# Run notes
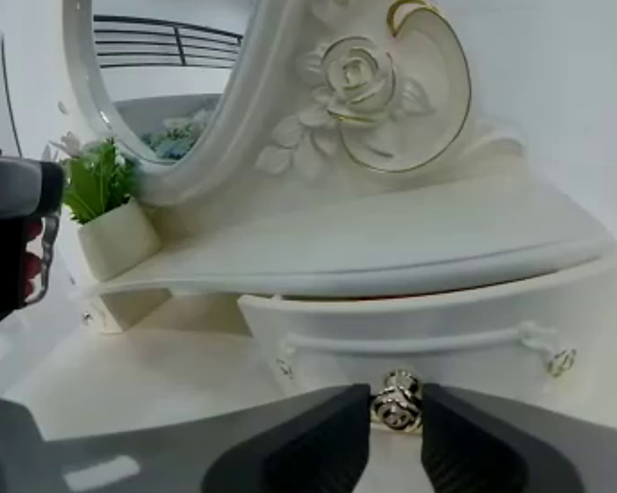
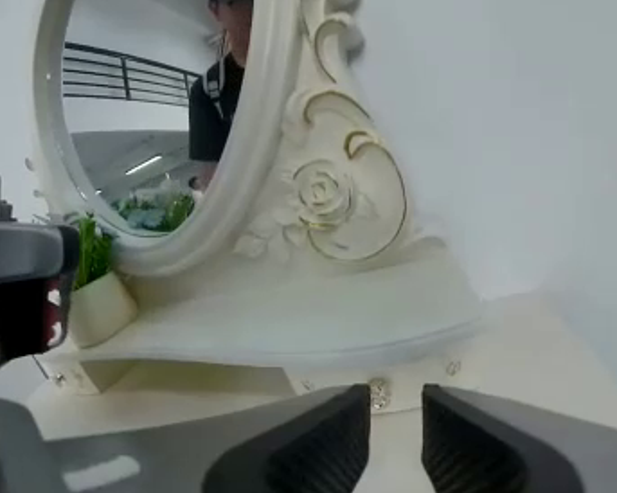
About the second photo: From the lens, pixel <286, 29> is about 23 cm away.
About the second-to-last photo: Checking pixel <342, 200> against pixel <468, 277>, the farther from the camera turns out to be pixel <342, 200>.
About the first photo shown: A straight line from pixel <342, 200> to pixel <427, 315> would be 17 cm long.
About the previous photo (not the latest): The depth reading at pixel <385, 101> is 18 cm.
